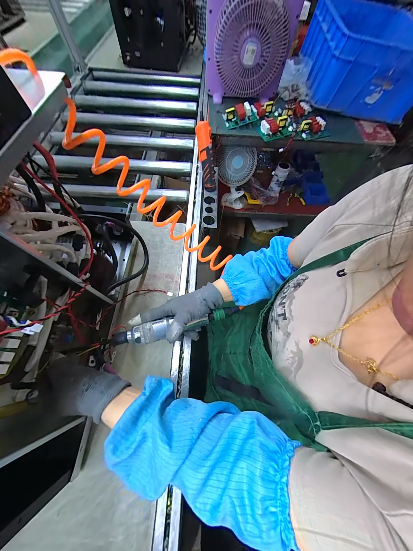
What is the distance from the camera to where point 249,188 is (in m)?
1.040

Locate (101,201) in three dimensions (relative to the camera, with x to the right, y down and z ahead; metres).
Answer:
(-0.375, -0.263, 0.644)

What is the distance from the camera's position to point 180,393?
38.1cm

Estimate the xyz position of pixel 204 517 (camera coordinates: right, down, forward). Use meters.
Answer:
(-0.003, 0.260, 0.194)

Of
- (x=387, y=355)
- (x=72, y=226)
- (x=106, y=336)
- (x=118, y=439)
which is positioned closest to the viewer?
(x=387, y=355)

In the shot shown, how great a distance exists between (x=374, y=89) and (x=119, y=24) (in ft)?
3.498

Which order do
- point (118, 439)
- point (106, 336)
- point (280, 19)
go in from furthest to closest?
point (280, 19)
point (106, 336)
point (118, 439)

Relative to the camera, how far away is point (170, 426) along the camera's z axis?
0.228 m

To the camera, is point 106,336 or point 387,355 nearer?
point 387,355

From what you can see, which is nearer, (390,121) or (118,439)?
(118,439)

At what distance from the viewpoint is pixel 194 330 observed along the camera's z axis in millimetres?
364

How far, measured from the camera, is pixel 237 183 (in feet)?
3.115

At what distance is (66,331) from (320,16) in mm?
1498

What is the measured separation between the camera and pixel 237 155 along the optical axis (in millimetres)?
803

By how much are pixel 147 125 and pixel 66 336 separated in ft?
2.903

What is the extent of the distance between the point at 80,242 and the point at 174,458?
32.8 cm

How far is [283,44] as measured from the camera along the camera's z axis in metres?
0.668

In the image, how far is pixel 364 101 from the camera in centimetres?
71.6

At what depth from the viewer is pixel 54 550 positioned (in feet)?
0.932

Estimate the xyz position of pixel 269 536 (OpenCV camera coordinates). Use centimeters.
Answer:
(5.7, 23.6, 16.3)

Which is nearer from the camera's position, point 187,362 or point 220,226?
point 187,362

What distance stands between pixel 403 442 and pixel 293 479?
9.9 cm

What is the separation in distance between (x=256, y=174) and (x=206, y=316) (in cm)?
112.9
